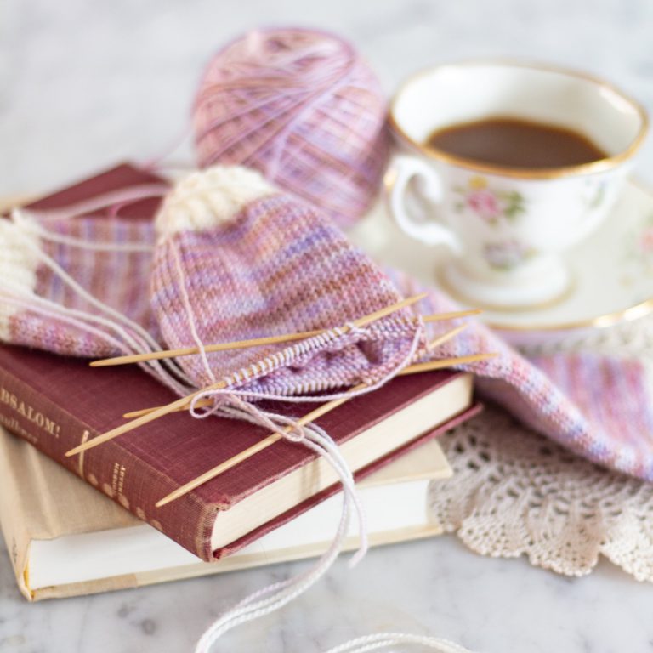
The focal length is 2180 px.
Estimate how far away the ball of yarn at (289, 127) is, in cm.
96.4
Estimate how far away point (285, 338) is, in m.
0.83
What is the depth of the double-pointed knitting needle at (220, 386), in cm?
81.7
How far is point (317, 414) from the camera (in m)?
0.82
